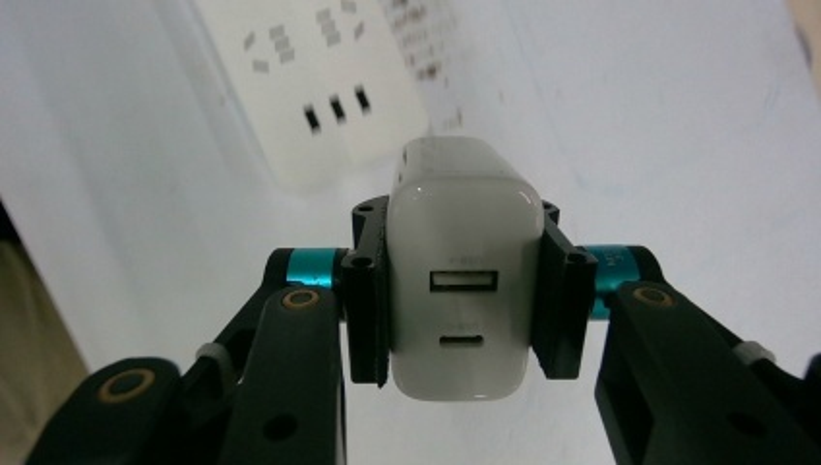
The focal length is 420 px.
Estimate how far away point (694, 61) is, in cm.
28.2
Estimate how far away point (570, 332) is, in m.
0.086
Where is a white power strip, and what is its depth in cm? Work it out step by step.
Location: (318, 76)
Edge pixels: (240, 102), (391, 36)
Apparent span = √((391 - 240)² + (102 - 36)²) = 165 px
Physical span ≈ 8.5 cm
Distance = focal length × physical span / apparent span = 420 × 8.5 / 165 = 21.6 cm
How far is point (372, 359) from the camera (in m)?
0.087
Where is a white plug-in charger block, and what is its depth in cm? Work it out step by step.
Location: (465, 214)
Edge pixels: (390, 269), (537, 269)
Apparent span = 537 - 390 = 147 px
Physical span ≈ 3.2 cm
Distance = focal length × physical span / apparent span = 420 × 3.2 / 147 = 9.1 cm
